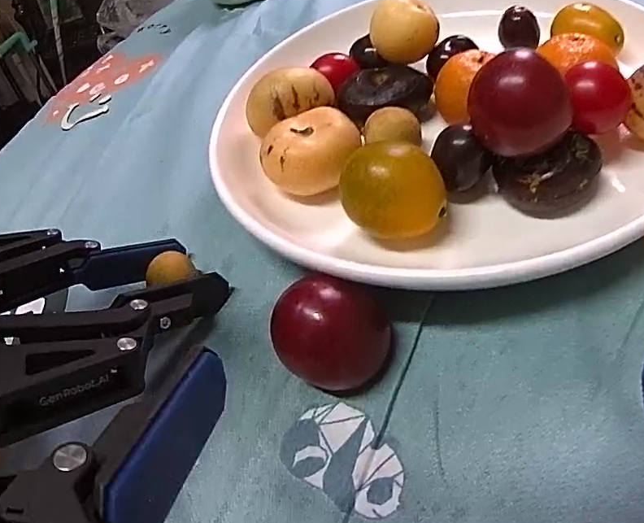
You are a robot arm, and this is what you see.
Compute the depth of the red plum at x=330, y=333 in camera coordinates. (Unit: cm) 15.6 centimetres
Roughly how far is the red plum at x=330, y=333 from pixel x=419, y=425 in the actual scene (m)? 0.042 metres
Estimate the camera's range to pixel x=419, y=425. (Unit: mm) 156 millimetres
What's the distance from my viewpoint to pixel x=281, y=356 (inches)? 6.6 inches
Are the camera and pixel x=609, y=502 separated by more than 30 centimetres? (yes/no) No
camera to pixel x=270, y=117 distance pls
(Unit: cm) 23.5 centimetres
